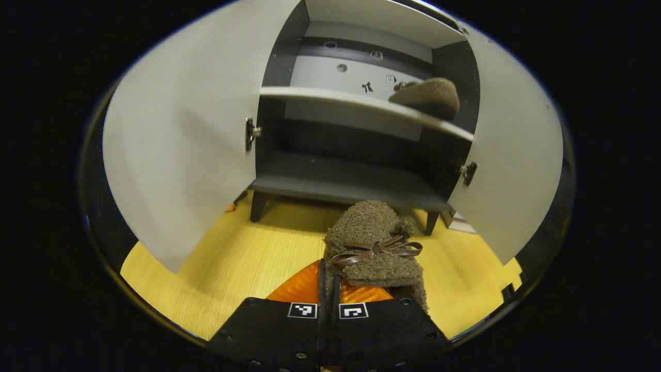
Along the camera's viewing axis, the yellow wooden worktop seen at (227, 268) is 9.0 inches out.
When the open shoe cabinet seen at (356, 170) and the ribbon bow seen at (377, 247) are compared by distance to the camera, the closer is the ribbon bow.
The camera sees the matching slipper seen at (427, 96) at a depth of 8.0 inches.
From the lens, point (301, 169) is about 15.9 inches away.
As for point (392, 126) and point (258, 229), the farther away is point (392, 126).
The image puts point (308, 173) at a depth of 15.3 inches.
